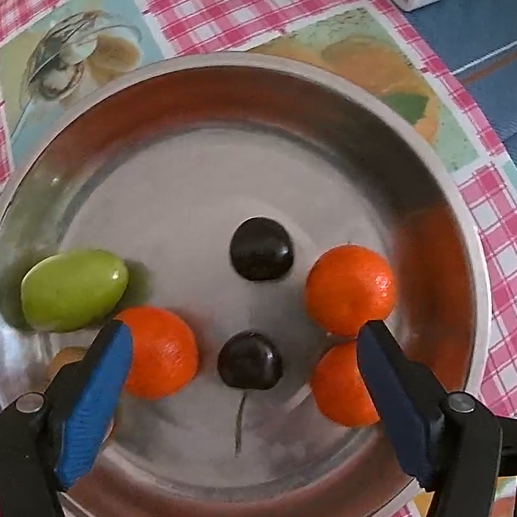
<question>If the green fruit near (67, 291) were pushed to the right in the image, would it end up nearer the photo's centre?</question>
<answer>yes</answer>
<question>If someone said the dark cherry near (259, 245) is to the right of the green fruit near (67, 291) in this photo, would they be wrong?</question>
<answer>no</answer>
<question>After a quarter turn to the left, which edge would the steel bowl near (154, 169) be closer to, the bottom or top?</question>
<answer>bottom</answer>
